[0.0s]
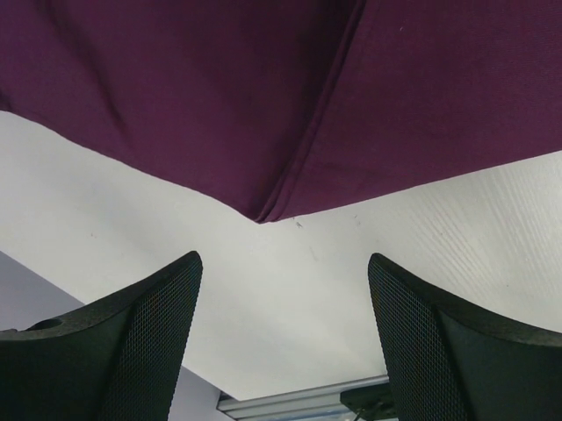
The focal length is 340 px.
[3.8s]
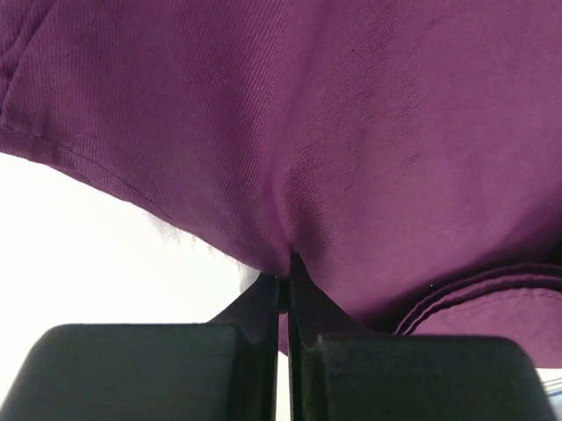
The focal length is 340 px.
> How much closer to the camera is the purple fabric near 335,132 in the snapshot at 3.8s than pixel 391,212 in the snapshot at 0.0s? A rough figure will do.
130 mm
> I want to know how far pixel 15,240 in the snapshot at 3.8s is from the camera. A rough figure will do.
Approx. 115 mm
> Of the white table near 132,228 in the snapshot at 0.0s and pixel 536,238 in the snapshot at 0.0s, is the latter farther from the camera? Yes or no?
No
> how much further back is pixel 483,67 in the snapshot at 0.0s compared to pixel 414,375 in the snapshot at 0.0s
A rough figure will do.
Approx. 76 mm
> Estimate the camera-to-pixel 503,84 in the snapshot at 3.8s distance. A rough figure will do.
Approx. 113 mm
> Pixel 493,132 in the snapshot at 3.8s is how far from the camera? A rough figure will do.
Approx. 125 mm
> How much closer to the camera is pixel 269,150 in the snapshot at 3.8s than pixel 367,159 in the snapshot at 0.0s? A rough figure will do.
107 mm
